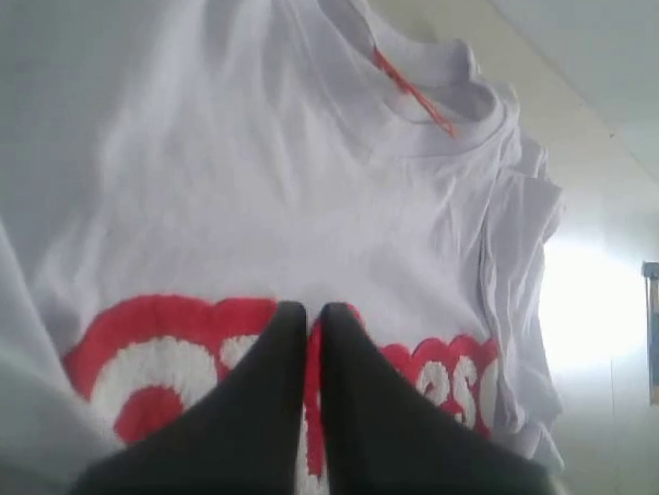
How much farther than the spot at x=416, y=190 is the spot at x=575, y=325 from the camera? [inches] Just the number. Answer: 10.5
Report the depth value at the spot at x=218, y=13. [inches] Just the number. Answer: 6.2
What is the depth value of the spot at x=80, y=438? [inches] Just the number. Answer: 4.8
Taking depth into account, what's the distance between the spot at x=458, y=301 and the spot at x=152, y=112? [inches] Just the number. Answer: 8.6
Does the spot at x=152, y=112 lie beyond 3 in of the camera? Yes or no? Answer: yes
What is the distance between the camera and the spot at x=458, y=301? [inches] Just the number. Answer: 12.1
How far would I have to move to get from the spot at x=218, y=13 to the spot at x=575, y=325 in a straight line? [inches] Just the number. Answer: 19.0
